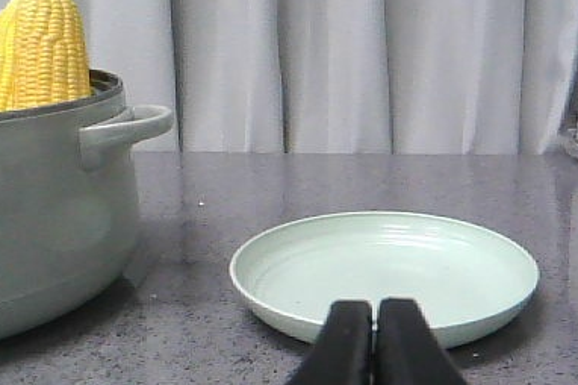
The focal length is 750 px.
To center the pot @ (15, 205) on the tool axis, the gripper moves 184 mm to the left and 88 mm down.
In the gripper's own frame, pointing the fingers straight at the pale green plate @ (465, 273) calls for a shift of 65 mm to the right and 180 mm down.
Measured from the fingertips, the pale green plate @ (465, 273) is 398 mm away.
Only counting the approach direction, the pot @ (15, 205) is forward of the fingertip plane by 259 mm.
